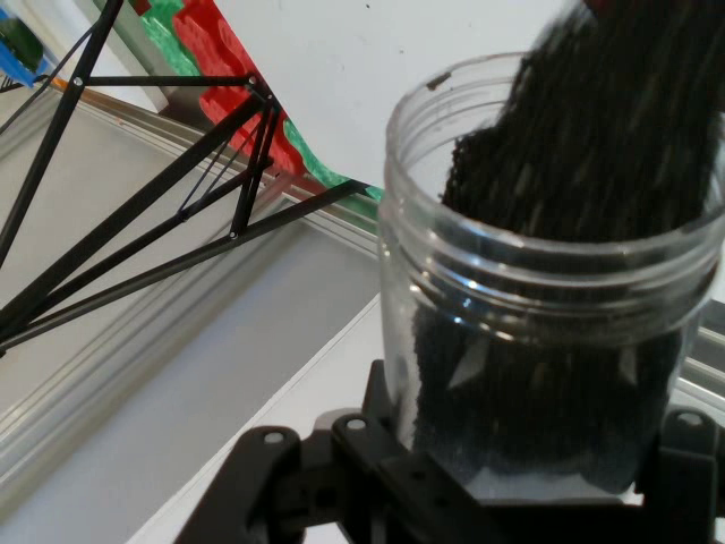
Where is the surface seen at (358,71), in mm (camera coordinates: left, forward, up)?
(3, 535, 156)

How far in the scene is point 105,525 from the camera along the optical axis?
2.698 ft

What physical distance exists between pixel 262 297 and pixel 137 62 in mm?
485

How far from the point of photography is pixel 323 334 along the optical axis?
34.83 inches

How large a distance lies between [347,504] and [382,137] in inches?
19.09

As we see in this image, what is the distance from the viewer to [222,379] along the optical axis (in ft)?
3.009

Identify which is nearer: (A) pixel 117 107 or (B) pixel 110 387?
(B) pixel 110 387

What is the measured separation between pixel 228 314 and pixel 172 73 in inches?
18.14

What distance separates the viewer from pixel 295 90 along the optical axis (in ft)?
2.162

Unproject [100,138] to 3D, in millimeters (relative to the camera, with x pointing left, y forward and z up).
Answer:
(699, 1840, 356)

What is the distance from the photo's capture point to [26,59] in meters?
1.744

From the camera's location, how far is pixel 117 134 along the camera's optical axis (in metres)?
1.801

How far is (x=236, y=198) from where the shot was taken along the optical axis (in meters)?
1.146

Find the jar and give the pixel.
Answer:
[544,294]

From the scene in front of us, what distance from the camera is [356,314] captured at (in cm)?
88.4

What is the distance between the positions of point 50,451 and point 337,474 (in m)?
0.949

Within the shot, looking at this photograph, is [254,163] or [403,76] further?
[254,163]

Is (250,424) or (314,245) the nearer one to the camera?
(250,424)
